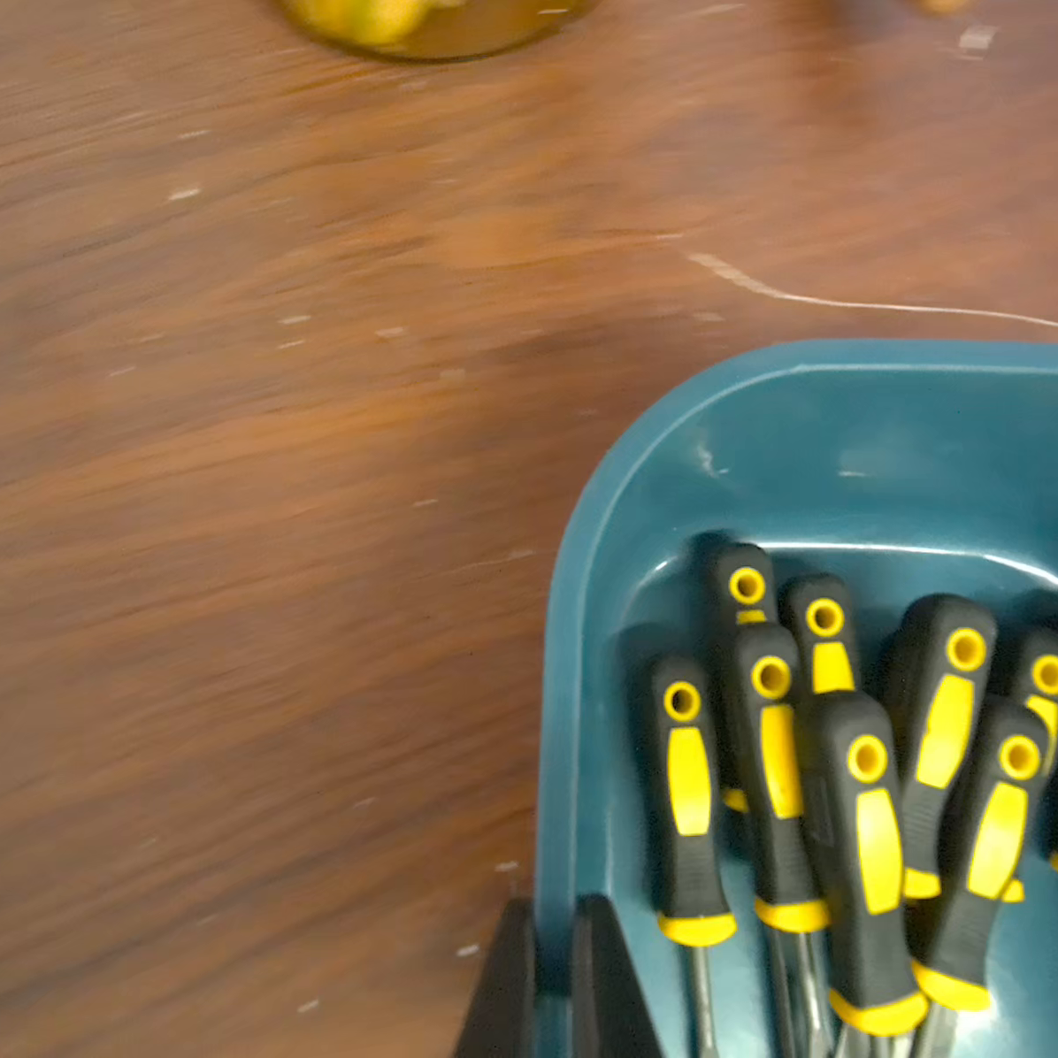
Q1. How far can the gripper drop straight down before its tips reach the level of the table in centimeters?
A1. 5.4 centimetres

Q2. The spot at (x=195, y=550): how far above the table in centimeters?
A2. 0.0 centimetres

